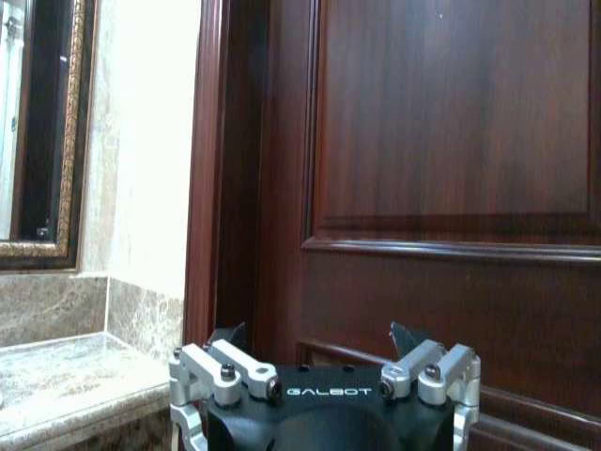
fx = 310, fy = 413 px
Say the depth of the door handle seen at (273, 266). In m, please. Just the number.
Door handle not found

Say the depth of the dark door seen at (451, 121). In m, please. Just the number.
0.411

